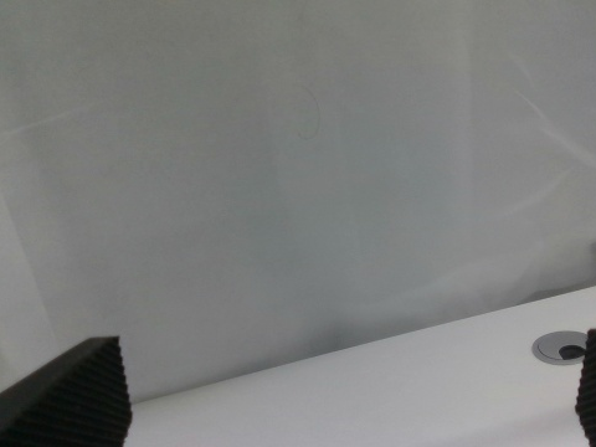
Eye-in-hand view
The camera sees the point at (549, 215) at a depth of 63.5 centimeters.
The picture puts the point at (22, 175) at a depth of 55.2 centimeters.
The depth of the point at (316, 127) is 57.0 centimeters.
